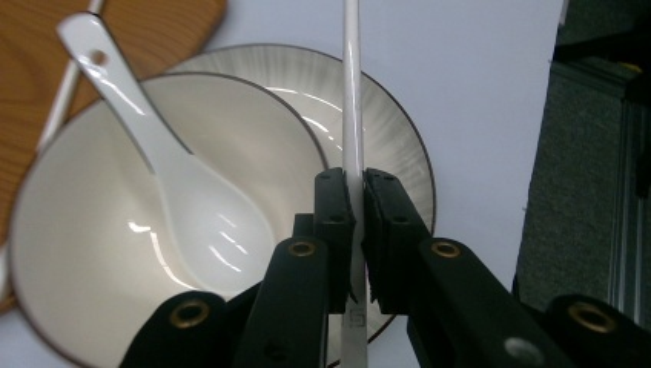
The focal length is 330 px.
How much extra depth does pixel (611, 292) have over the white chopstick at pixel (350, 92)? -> about 0.784 metres
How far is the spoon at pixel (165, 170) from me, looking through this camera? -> about 0.143 metres
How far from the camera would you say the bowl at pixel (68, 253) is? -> about 0.128 metres
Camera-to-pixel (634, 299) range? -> about 0.886 metres
